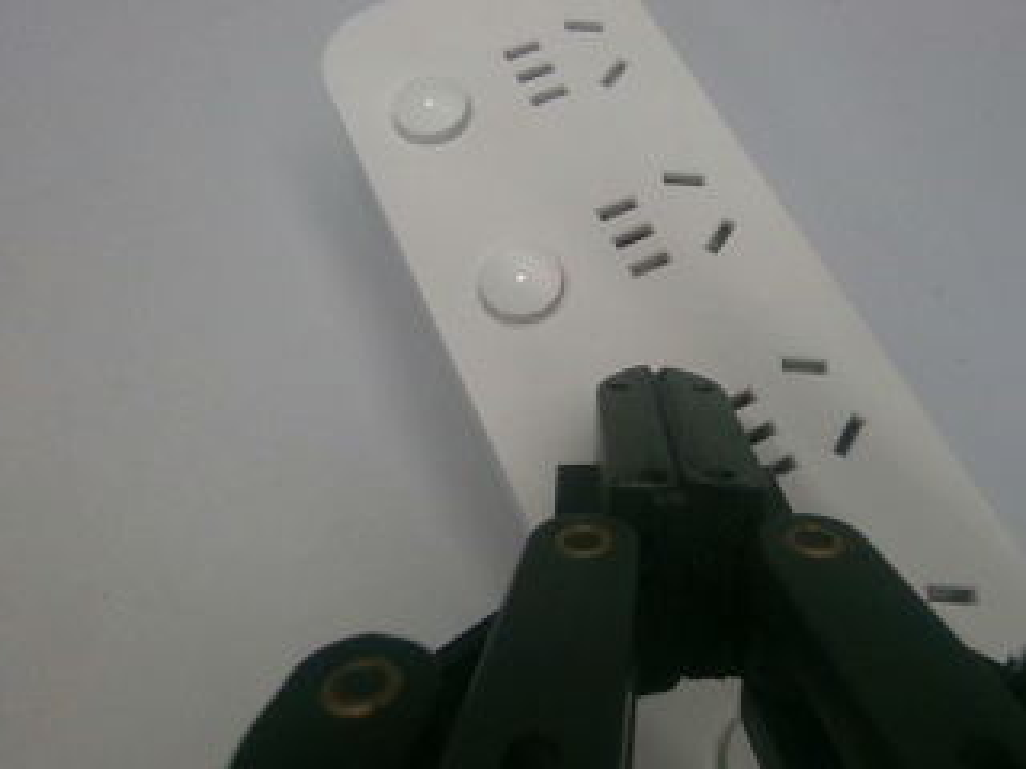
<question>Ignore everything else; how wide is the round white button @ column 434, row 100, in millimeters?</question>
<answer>15 mm</answer>
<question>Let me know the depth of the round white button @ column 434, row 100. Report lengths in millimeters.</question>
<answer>131 mm</answer>
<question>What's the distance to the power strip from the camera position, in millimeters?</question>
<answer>123 mm</answer>
